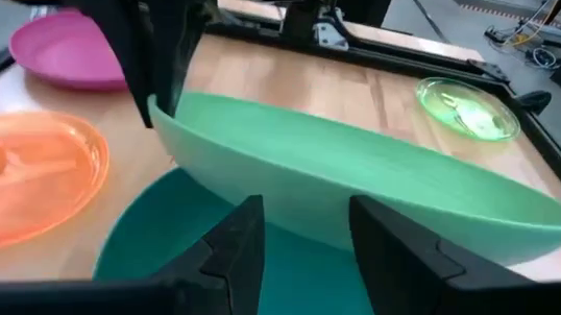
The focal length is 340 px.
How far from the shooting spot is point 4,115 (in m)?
0.329

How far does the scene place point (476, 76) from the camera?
24.13 inches

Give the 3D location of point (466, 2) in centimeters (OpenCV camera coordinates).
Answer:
(255.8, -212.9, 464.0)

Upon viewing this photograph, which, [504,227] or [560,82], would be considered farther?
[560,82]

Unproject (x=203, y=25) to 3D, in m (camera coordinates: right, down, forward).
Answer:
(-0.047, -0.081, 0.206)

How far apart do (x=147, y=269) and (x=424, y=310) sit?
21.7 centimetres

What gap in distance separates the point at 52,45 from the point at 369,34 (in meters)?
0.550

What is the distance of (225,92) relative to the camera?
17.68 inches

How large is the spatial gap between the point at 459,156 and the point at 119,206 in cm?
40.7

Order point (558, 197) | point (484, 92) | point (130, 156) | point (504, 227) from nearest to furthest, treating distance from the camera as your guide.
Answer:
point (504, 227) < point (130, 156) < point (558, 197) < point (484, 92)

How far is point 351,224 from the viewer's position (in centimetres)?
10.5

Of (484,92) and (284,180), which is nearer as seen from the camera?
(284,180)

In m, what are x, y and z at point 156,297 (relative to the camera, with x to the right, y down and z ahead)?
(-0.013, 0.014, 0.034)

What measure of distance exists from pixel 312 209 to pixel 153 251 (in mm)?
171

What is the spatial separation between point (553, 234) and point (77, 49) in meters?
0.522

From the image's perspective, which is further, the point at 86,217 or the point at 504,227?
the point at 86,217

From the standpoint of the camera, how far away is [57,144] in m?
0.321

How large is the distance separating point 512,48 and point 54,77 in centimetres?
459.8

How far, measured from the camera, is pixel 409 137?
45.3 cm

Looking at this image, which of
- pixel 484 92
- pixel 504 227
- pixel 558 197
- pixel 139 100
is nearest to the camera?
pixel 504 227

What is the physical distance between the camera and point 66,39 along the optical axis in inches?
17.68

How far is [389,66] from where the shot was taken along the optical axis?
23.32 inches

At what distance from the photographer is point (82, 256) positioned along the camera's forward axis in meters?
0.248
